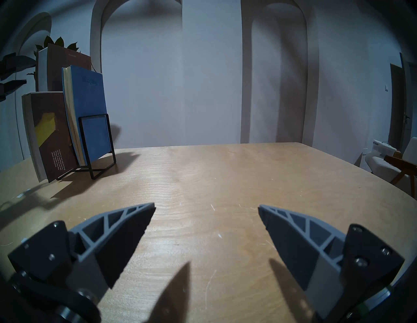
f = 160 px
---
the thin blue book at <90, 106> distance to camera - 0.350 m
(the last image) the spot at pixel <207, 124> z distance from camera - 1.405 m
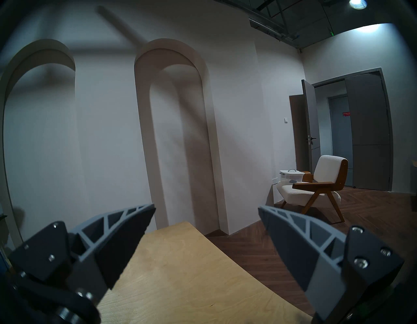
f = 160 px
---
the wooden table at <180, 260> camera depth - 0.429 m
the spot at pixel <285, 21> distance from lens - 2.516 m
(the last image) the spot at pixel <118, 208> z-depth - 1.259 m
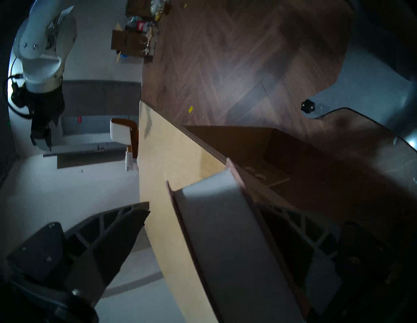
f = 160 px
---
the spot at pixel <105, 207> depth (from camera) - 1.834 m
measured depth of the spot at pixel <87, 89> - 2.889 m
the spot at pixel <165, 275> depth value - 0.544 m
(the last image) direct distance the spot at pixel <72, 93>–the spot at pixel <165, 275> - 3.798 m
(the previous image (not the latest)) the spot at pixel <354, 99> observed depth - 2.325 m
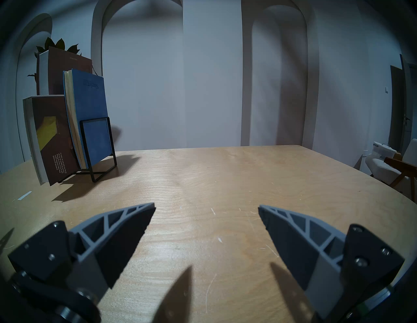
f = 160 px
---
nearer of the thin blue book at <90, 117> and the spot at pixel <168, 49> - the thin blue book at <90, 117>
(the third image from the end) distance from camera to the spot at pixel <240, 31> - 1.931 m
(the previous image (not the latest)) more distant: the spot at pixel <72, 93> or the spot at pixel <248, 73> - the spot at pixel <72, 93>
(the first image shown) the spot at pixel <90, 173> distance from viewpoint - 0.337 m
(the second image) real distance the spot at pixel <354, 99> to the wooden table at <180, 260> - 3.606 m
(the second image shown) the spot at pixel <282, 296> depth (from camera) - 0.918 m
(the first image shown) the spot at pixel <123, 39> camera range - 1.259 m
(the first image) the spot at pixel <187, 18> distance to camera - 1.113 m
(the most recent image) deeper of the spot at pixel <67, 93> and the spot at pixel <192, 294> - the spot at pixel <67, 93>
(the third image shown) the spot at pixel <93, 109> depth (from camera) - 3.121 m
